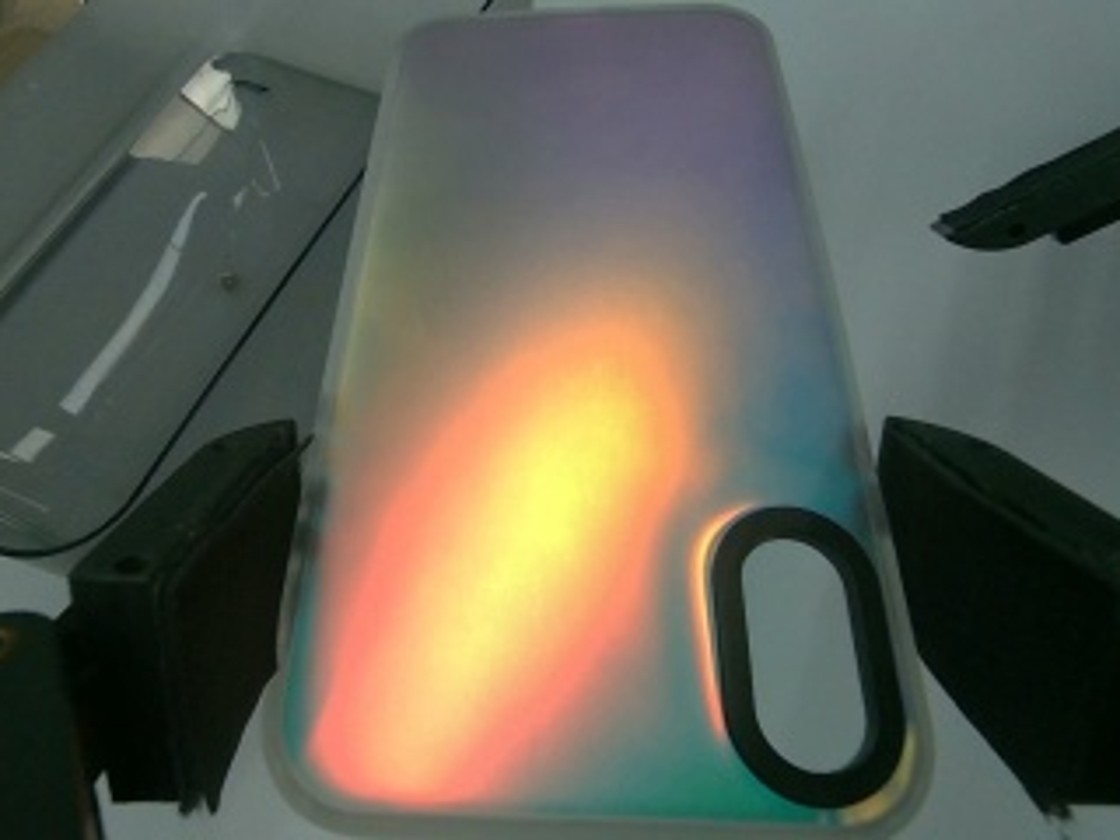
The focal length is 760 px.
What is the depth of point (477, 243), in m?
0.108
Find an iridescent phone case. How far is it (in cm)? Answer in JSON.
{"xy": [589, 428], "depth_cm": 9.2}
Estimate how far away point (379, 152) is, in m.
0.125
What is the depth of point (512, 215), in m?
0.112
